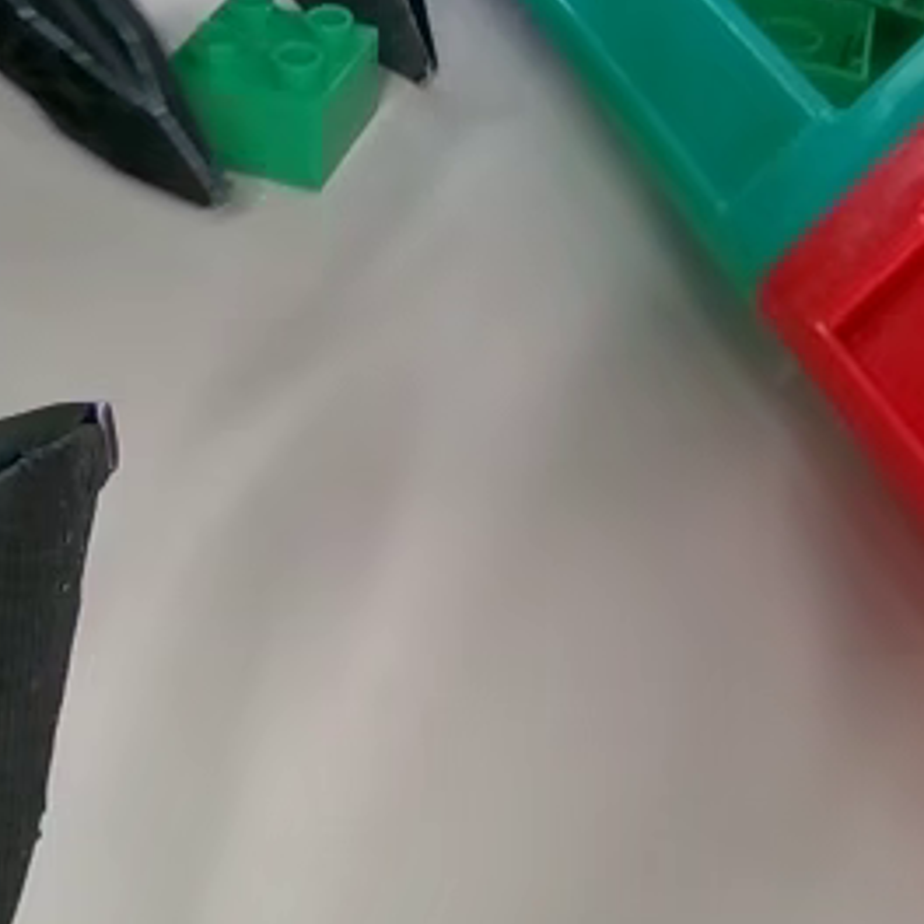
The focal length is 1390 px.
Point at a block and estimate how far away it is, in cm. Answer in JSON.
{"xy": [285, 85], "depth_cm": 24.6}
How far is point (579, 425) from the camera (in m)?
0.21
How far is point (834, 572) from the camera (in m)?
0.20
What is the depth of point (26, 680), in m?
0.08
